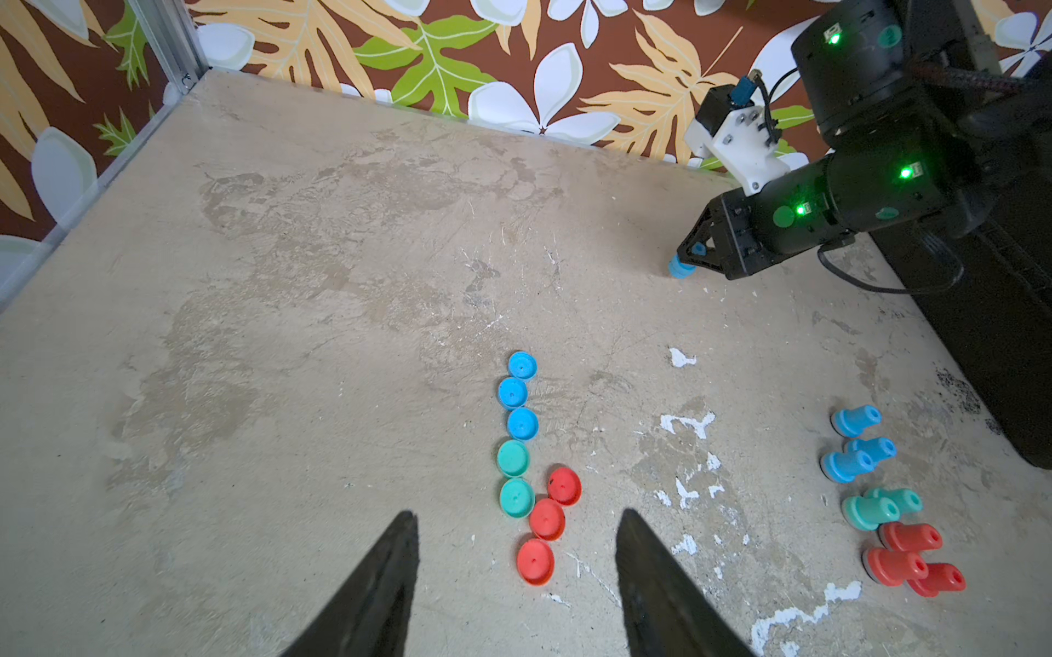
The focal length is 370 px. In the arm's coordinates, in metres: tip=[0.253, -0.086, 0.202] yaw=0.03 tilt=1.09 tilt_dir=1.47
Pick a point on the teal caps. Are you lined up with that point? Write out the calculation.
Teal caps: at (515, 485)
Going straight down, the gripper lands at: (455, 572)
Error right in the image ≈ 0.040 m
Error up in the image ≈ 0.053 m
Image right, in the arm's axes = (cos(yaw), sin(yaw)) = (cos(0.03), sin(0.03)) = (1.000, 0.030)
Image up, in the arm's axes = (-sin(yaw), cos(yaw)) = (-0.030, 1.000)
Move = error right × image right + error up × image up = 0.040 × (1.000, 0.030) + 0.053 × (-0.030, 1.000) = (0.038, 0.054) m
New position = tip + move = (0.253, -0.086) + (0.038, 0.054) = (0.291, -0.032) m
Distance to move = √(0.038² + 0.054²) = 0.066 m
Lined up (within 0.02 m)? 0.066 ≥ 0.02, so no
